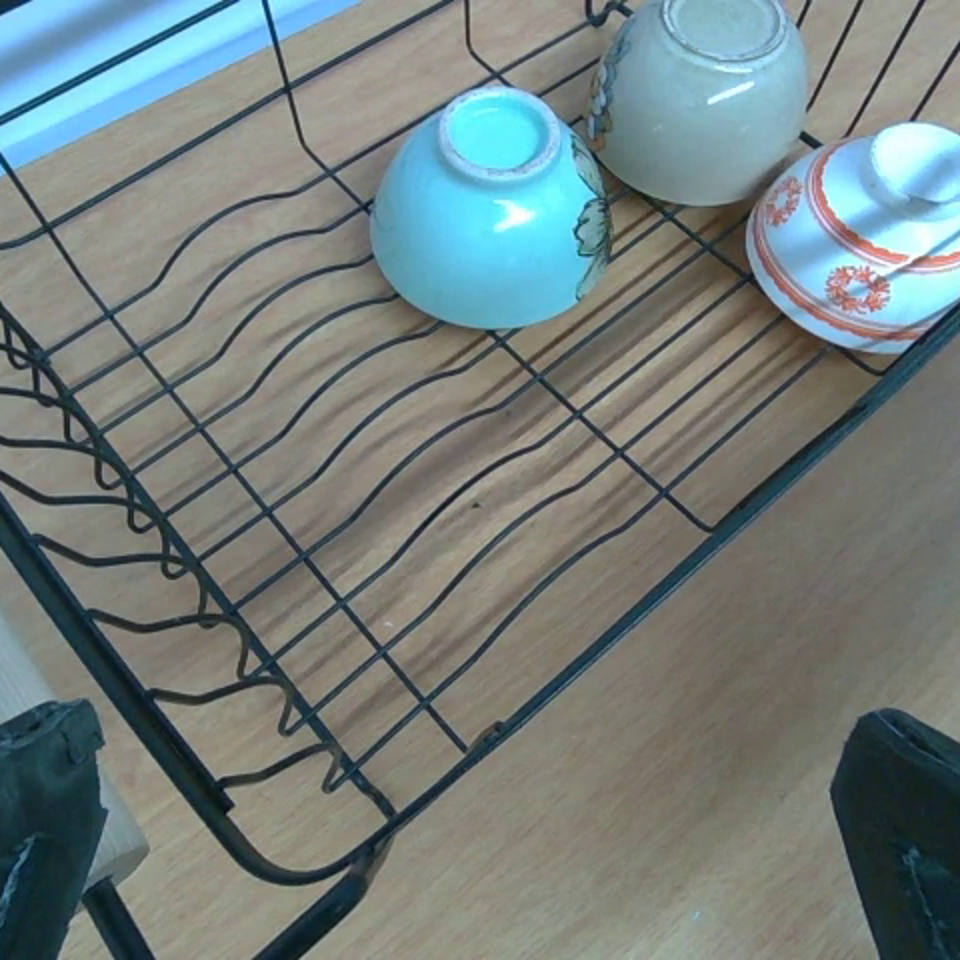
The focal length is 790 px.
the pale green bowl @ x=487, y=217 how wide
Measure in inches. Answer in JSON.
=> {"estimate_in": 4.1}
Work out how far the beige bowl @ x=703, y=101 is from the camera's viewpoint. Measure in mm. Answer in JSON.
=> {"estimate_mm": 358}
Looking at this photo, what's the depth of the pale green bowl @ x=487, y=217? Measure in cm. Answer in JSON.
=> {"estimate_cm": 33.3}
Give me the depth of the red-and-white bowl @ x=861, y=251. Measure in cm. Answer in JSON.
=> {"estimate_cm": 33.5}
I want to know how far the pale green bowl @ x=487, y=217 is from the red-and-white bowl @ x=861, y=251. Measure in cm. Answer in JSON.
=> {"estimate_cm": 16.2}
